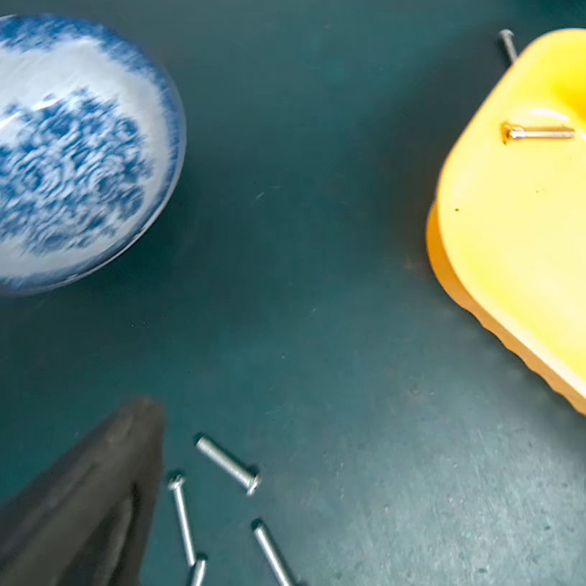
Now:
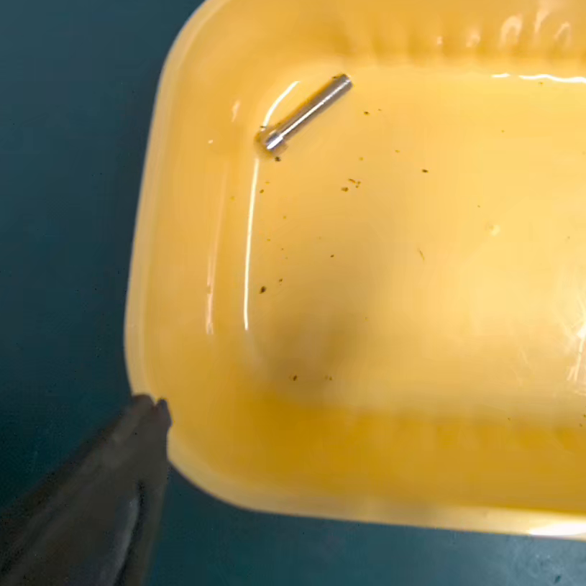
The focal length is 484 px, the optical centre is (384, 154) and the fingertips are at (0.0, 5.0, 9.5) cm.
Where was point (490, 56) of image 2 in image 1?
out of view
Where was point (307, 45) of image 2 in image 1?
[569, 96]
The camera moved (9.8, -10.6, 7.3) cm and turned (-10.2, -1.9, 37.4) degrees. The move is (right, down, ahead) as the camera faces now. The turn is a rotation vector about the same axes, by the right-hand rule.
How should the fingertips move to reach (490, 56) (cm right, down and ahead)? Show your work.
In image 1: out of view, so can't triangulate
Estimated depth ≈ 21.6 cm
Right of the camera ≈ 4.7 cm
Down from the camera ≈ -4.1 cm
From the fingertips = (right, down, depth) - fingertips = (4.7, -4.1, 21.6) - (0.0, 5.0, 9.5) = (4.7, -9.1, 12.1) cm
Is that point where the fingertips would close? no
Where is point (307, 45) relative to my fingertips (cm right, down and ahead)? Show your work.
In image 1: (569, 96)
Lens distortion: small
With the camera's turn undone = (569, 96) rotated by (10.2, 1.9, -37.4) degrees = (491, -105)
Disparity in x = 491 - 307 = 184 px
Pixels from centre = 491 - 384 = 107 px
Depth = (focal length · move right - pixels from centre · move ahead) / disparity = (484 · 9.8 - 107 · 7.3) / 184 = (4743.2 - 781.1) / 184 = 3962.1 / 184 = 21.5 cm
Right of the camera ≈ -3.4 cm
Down from the camera ≈ -4.5 cm
From the fingertips = (right, down, depth) - fingertips = (-3.4, -4.5, 21.5) - (0.0, 5.0, 9.5) = (-3.4, -9.5, 12.0) cm
Is that point where the fingertips would close? no
